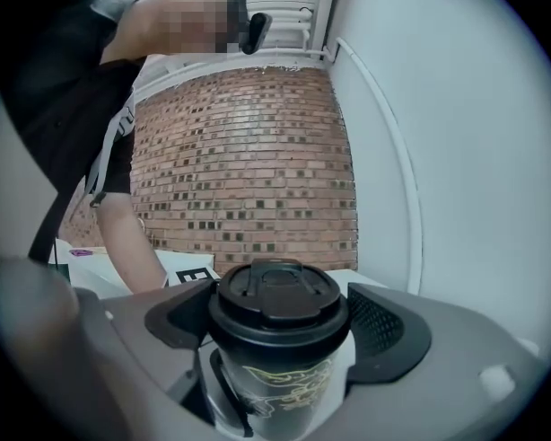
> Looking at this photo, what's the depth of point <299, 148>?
76.0 cm.
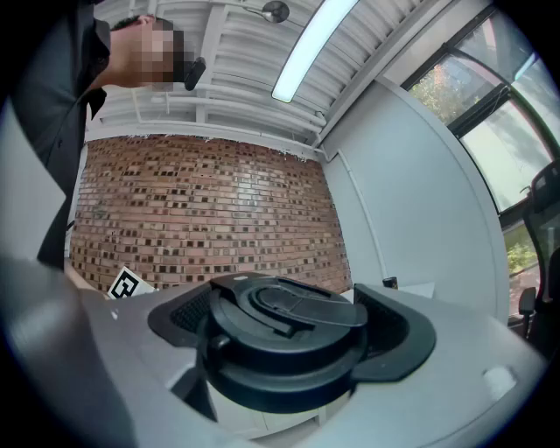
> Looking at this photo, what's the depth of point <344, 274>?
127.4 cm.
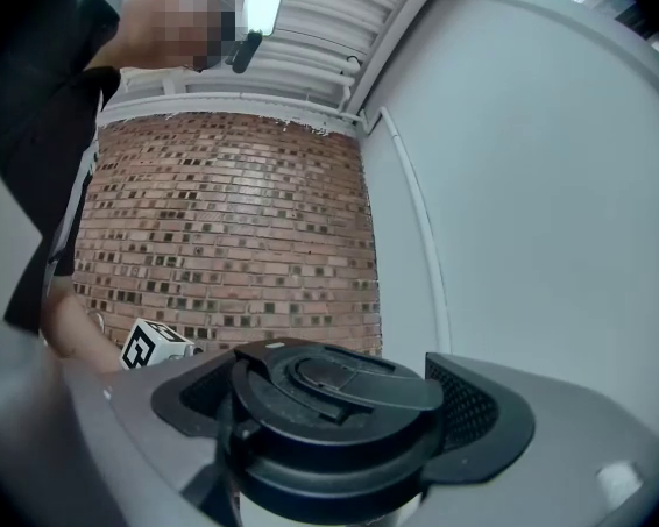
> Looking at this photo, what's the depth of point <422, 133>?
65.9 cm.
